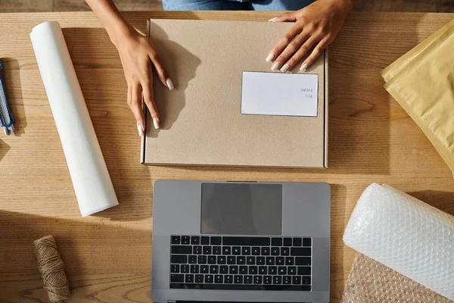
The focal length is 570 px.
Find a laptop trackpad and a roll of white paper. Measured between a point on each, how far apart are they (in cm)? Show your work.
Laptop trackpad: at (241, 209), depth: about 112.8 cm
Roll of white paper: at (73, 120), depth: about 110.5 cm
Difference across the image: about 37.4 cm
Depth difference = 112.8 - 110.5 = 2.3 cm
Distance = sqrt(difference across the image^2 + depth difference^2) = sqrt(37.4^2 + 2.3^2) = 37.5 cm
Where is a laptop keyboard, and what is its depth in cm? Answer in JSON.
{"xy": [240, 263], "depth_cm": 112.1}
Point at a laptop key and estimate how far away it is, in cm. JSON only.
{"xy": [246, 241], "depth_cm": 112.2}
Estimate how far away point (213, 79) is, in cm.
110.9
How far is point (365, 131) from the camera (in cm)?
114.9
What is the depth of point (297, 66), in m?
1.121
